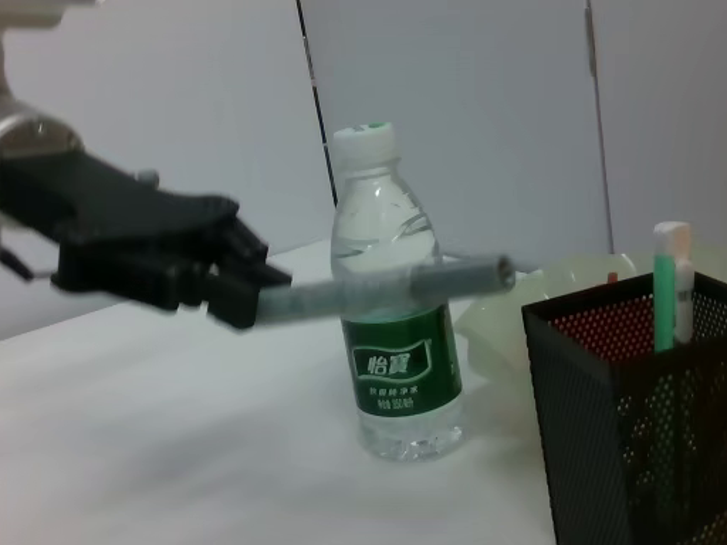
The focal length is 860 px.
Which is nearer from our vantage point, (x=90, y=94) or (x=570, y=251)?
(x=570, y=251)

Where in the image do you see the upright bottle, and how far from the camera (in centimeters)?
(392, 329), 44.4 centimeters

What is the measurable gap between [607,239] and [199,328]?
356mm

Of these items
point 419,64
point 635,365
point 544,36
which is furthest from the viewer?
point 419,64

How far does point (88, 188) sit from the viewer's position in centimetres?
38.6

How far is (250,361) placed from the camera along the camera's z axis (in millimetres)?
665

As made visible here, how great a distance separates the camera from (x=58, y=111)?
0.84m

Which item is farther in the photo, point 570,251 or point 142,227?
point 570,251

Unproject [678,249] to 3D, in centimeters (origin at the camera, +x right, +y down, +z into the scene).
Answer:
(12.3, -0.9, 33.9)

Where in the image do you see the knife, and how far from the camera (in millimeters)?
[392, 287], 363 millimeters

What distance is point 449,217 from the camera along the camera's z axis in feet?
2.72

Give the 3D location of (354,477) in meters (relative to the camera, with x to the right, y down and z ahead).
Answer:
(-0.005, 0.111, 0.468)

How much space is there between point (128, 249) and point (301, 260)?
56.8cm

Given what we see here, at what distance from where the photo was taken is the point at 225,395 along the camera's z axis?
0.61 m

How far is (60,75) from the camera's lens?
83.2cm

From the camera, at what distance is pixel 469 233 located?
810mm

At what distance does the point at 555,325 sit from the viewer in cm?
35.2

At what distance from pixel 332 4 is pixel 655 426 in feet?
2.26

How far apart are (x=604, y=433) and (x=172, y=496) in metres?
0.27

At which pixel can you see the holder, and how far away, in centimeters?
(662,436), 29.6 centimeters
